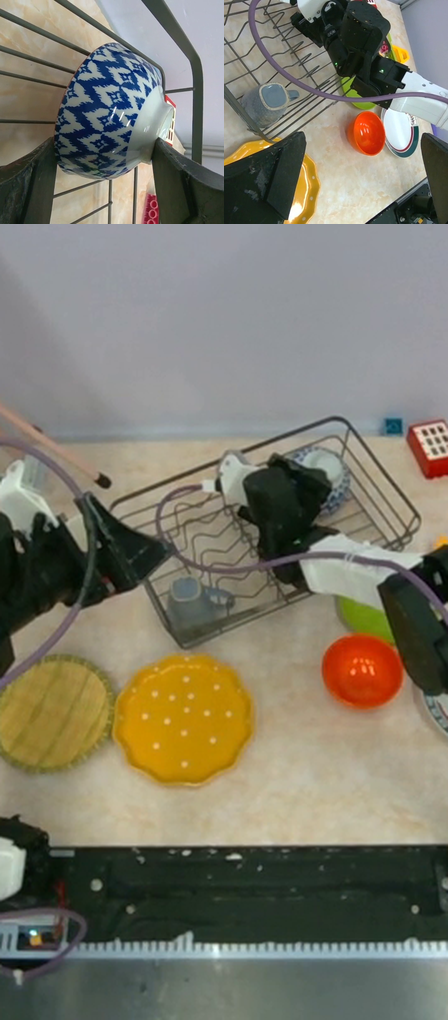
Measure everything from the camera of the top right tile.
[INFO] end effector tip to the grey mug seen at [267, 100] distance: 201 mm
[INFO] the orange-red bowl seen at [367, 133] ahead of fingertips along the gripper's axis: 222 mm
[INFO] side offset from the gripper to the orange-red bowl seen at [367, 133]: Right by 15 mm
